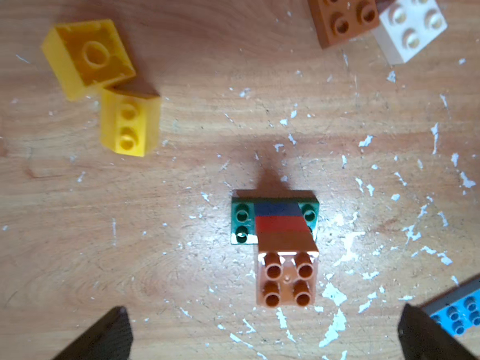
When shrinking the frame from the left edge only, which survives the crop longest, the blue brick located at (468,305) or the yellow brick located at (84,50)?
the blue brick
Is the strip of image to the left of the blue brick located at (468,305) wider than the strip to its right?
yes
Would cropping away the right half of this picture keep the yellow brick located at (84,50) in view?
yes
